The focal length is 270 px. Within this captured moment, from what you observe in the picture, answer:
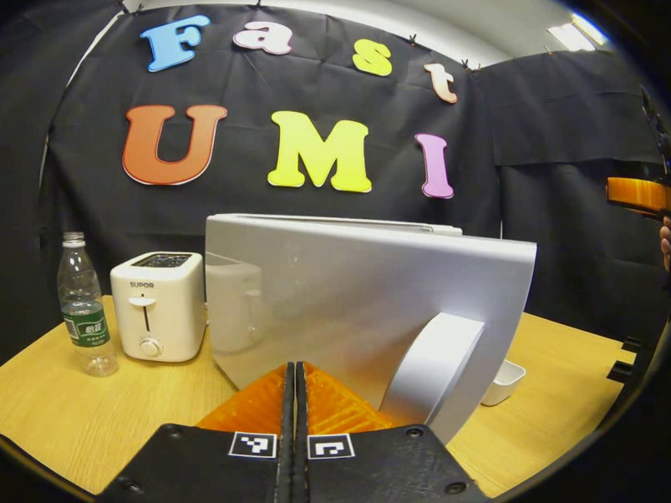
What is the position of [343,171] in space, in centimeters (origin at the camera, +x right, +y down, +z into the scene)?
(2.9, -29.0, 82.1)

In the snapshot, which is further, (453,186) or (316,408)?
(453,186)

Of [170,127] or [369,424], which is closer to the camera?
[369,424]

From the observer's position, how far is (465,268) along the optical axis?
0.111 metres

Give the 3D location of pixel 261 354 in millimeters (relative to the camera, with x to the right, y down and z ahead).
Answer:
(-64, 107, 220)

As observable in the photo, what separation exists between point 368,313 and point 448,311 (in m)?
0.046

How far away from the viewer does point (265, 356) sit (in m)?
0.216

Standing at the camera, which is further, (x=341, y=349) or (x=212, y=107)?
(x=212, y=107)

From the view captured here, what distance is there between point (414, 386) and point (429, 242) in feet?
0.242

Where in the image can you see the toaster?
[158, 306]

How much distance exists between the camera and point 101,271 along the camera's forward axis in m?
0.531

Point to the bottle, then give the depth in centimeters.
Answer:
(83, 314), 19.1 centimeters

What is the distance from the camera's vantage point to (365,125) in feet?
2.741

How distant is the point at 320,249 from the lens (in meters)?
0.167

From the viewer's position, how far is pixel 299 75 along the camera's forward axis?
72.5 centimetres

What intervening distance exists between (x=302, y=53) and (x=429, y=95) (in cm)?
57.3

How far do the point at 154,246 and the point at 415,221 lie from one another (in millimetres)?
840

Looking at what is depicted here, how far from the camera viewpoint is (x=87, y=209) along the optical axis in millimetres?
482

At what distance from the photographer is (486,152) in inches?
40.65
